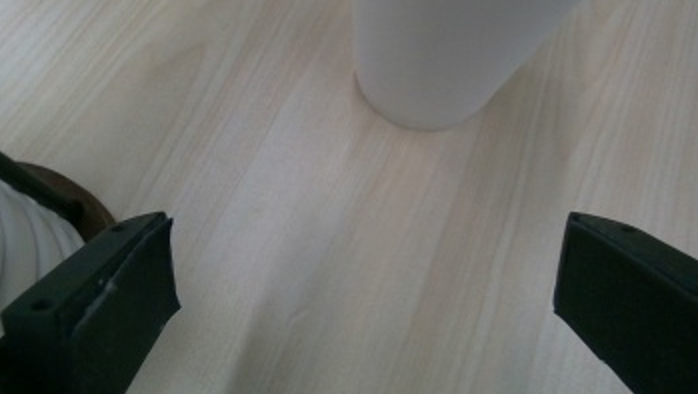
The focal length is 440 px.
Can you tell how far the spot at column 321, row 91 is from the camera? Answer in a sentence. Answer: The distance between the lens and the spot at column 321, row 91 is 0.194 metres.
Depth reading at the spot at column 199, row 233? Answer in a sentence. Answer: The z-distance from the camera to the spot at column 199, row 233 is 0.166 metres.
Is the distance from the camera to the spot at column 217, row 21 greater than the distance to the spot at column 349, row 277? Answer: yep
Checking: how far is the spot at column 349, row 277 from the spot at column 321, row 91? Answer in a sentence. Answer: Taking depth into account, the spot at column 349, row 277 and the spot at column 321, row 91 are 0.084 metres apart.
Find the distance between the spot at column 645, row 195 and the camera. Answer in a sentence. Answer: The scene depth at the spot at column 645, row 195 is 0.187 metres.
